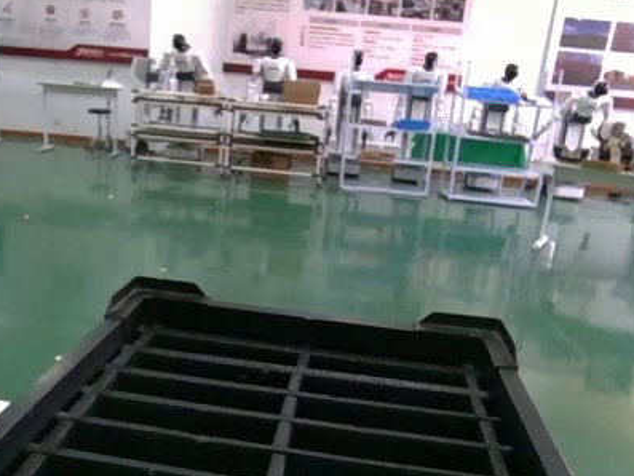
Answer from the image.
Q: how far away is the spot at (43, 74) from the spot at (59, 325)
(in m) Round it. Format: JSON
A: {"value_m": 4.9}
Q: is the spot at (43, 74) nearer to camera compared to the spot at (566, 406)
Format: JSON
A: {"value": false}
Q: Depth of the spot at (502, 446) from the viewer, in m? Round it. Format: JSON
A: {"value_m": 0.4}
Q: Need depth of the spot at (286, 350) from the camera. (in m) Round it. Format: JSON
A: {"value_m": 0.5}
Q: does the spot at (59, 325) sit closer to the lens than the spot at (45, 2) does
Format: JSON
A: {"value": true}
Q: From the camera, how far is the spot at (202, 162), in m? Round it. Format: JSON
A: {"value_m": 6.4}
